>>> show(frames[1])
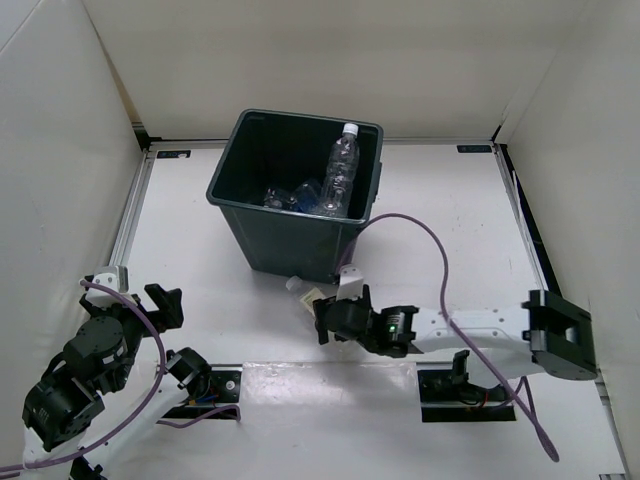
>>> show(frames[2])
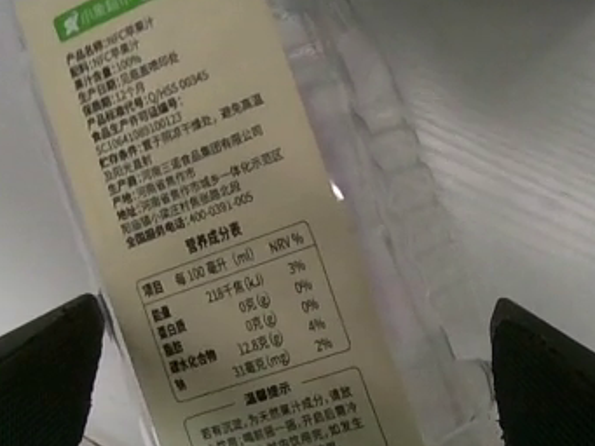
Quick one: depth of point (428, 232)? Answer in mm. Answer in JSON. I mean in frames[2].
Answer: {"estimate_mm": 200}
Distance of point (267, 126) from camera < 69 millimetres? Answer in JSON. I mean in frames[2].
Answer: {"estimate": false}
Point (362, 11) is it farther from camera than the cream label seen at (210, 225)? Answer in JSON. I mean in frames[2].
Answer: {"estimate": true}
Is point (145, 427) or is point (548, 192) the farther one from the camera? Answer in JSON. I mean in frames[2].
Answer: {"estimate": "point (145, 427)"}
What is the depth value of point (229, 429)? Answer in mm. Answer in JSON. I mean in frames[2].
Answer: {"estimate_mm": 131}
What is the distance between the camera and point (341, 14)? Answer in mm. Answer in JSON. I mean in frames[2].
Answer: {"estimate_mm": 203}
